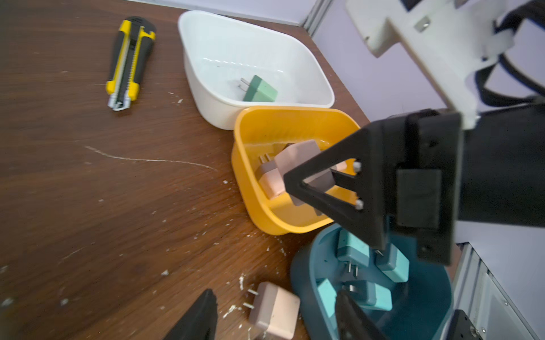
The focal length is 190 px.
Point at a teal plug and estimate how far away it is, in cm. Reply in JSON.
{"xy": [260, 91], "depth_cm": 30.7}
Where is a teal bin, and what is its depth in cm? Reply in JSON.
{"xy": [421, 312], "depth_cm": 27.3}
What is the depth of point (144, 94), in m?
0.26
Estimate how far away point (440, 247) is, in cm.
9.0
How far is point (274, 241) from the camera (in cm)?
26.1
